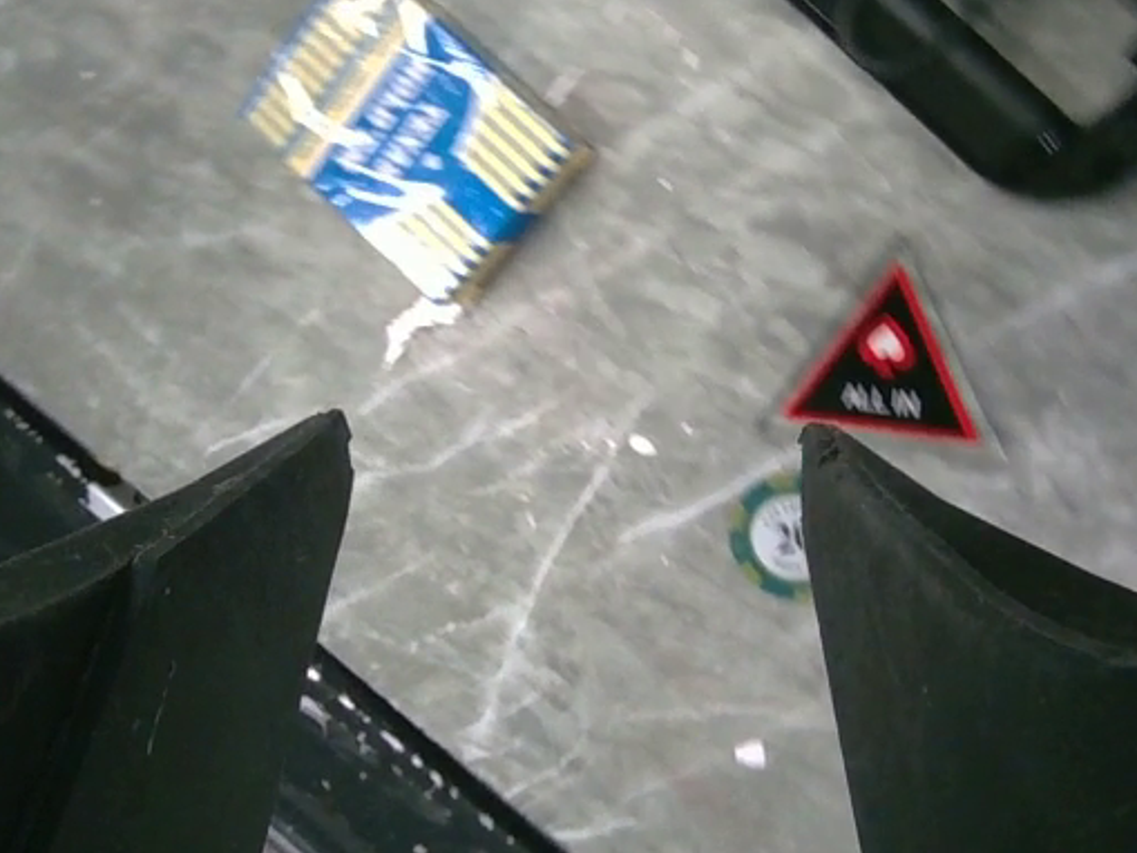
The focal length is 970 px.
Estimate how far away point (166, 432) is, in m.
0.351
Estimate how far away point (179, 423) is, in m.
0.349
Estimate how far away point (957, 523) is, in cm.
10.1
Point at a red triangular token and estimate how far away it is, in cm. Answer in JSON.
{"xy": [881, 382], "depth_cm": 27.9}
